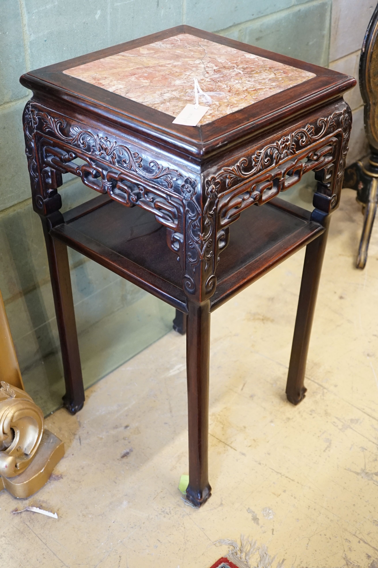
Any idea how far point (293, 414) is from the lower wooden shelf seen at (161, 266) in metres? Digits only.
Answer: 0.6
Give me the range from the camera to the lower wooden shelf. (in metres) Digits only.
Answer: 1.7
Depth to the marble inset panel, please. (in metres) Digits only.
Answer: 1.6
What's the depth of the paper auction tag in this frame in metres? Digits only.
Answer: 1.5
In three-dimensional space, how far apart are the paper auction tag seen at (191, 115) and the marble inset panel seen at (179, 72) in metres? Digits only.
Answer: 0.2
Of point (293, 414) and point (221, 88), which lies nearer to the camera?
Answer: point (221, 88)
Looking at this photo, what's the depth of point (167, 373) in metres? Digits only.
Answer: 2.2
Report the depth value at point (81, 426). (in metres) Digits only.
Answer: 2.0
